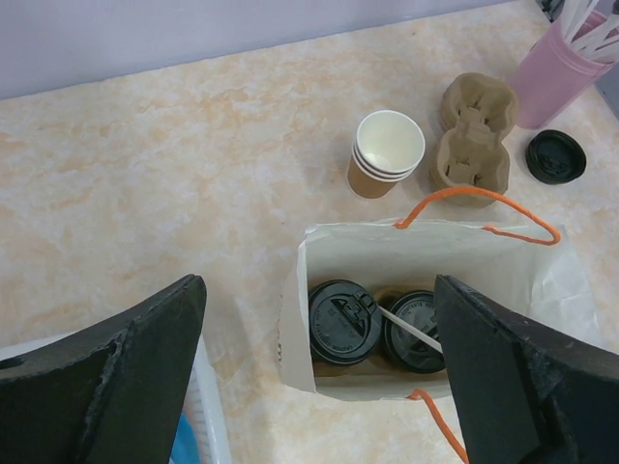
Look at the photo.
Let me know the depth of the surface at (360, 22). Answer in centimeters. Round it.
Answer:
73 centimeters
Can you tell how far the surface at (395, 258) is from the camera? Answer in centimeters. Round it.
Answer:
40 centimeters
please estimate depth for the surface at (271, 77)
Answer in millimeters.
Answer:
672 millimeters
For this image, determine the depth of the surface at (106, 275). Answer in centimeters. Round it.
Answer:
53 centimeters
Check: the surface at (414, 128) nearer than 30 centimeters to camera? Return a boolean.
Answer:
false
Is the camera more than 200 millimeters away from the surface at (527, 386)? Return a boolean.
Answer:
false
